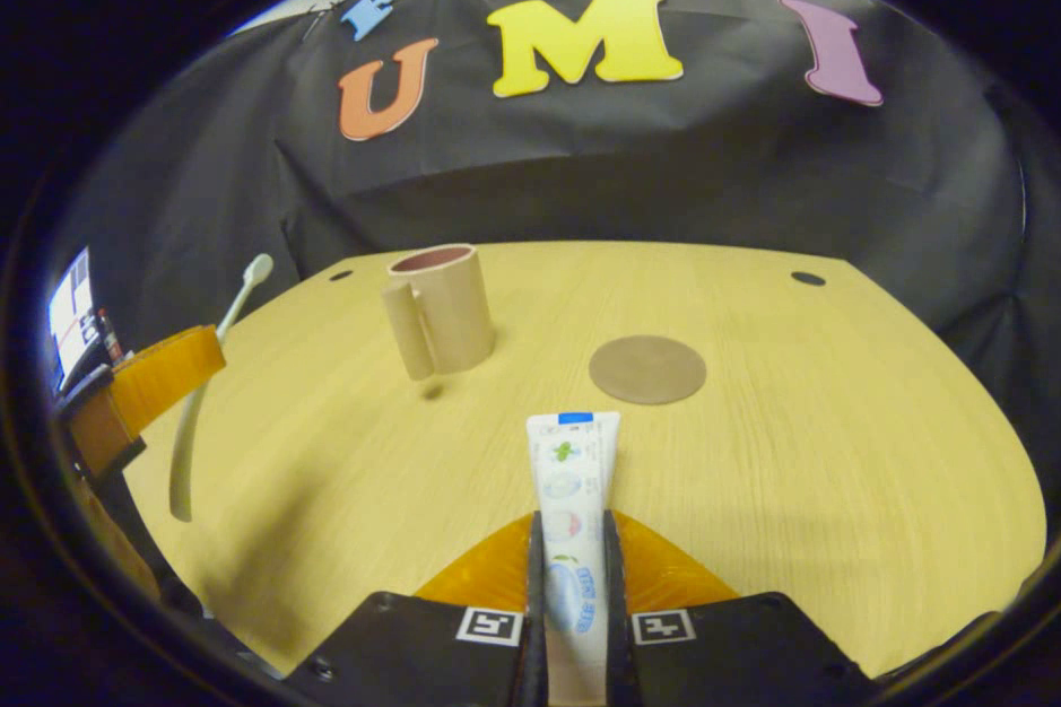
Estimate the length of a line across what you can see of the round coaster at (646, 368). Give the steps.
True size ≈ 9.4 cm
Opposite edges: (589, 369), (706, 369)
Apparent size = 706 − 589 = 117 px
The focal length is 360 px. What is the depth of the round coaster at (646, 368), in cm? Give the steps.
Depth = focal length × true size ÷ apparent size = 360 × 9.4 ÷ 117 = 28.9 cm
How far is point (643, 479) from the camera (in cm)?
19.4
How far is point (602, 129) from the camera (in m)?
0.50
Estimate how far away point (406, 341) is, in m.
0.23
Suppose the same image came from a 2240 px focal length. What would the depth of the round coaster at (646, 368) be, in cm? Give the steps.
Depth = focal length × true size ÷ apparent size = 2240 × 9.4 ÷ 117 = 180.0 cm
